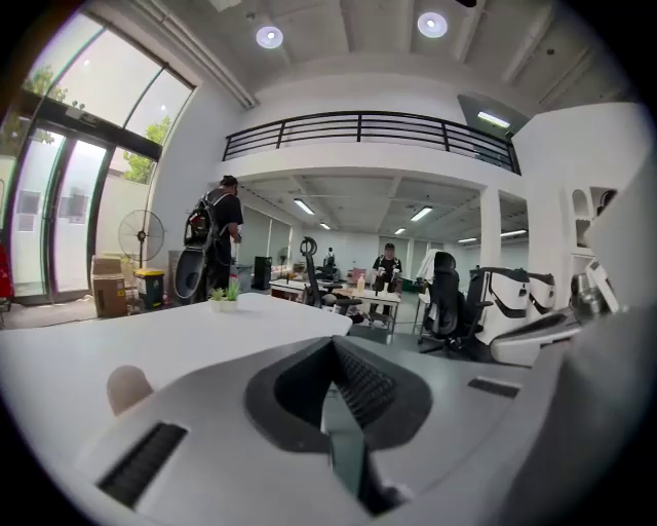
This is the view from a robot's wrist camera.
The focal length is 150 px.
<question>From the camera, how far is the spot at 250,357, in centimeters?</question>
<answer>32.1</answer>
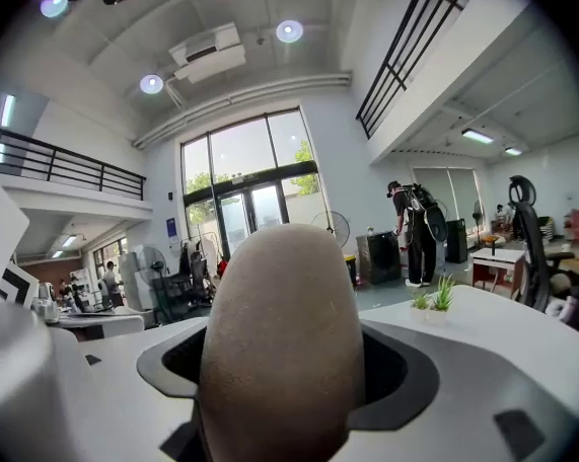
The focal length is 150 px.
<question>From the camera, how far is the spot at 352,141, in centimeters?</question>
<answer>344.3</answer>
